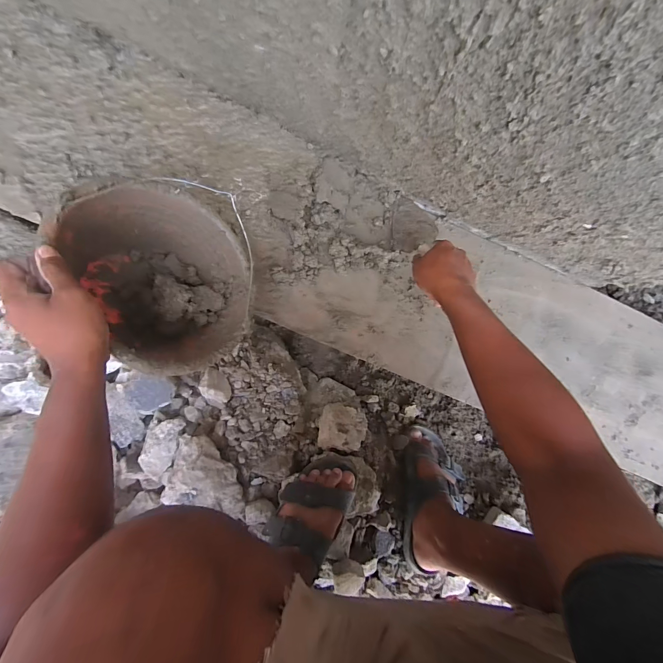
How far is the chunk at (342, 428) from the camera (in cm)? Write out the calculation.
Edges: (317, 426), (367, 426)
Real size ≈ 9.0 cm
Size in the image = 367 - 317 = 50 px
Focal length ≈ 330 px
Distance = focal length * real size / size in the image = 330 * 9.0 / 50 = 59.4 cm
